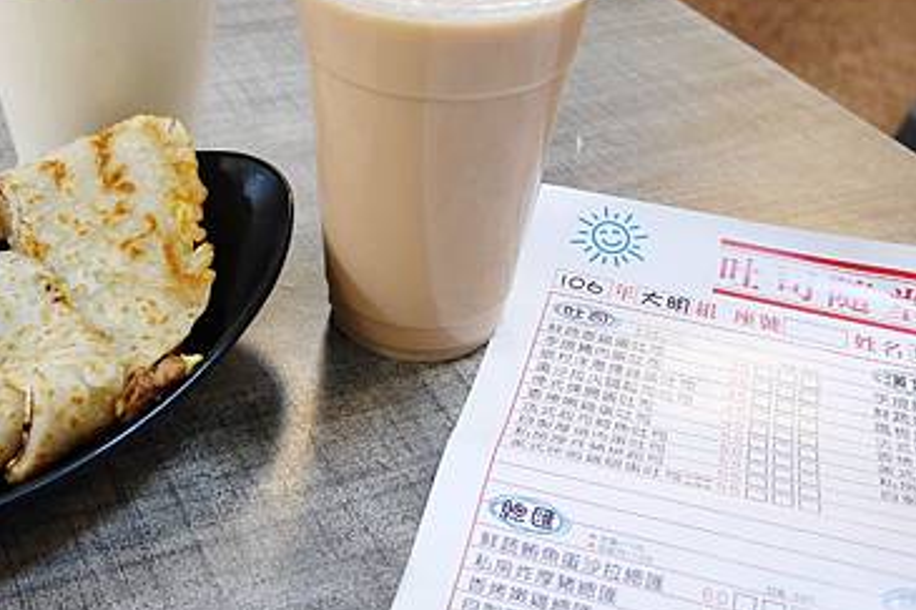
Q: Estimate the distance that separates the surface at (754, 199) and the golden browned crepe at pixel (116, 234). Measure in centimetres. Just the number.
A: 22.6
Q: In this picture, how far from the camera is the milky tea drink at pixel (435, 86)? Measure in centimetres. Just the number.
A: 48.0
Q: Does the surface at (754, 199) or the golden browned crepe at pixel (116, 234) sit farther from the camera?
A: surface at (754, 199)
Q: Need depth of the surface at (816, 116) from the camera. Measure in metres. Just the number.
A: 0.646
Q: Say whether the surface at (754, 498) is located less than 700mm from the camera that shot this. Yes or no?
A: Yes
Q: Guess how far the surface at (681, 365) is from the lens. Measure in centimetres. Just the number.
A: 51.9
